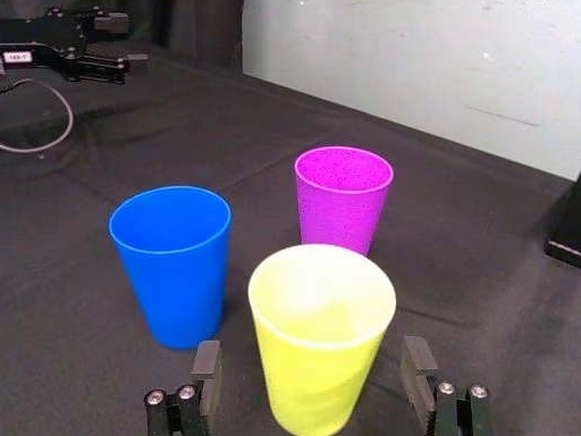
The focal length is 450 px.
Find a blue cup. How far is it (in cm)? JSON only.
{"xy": [169, 232], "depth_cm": 27.9}
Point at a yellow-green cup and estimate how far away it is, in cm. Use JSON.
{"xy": [320, 300], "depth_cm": 22.9}
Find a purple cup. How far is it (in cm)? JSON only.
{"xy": [343, 182], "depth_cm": 33.3}
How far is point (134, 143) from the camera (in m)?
0.501
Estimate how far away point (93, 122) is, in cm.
54.7
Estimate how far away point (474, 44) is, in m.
0.706
